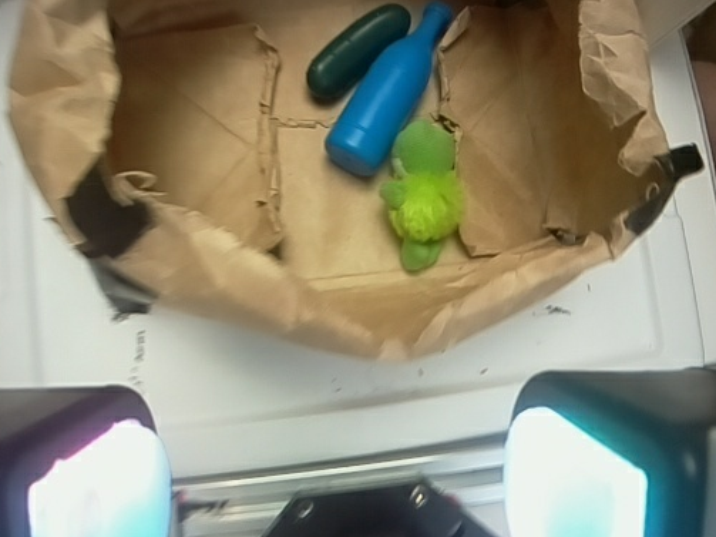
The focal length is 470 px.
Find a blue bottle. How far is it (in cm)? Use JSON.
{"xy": [382, 103], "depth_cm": 25.0}
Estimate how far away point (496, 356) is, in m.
0.267
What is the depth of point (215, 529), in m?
0.253
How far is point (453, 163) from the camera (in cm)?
25.2
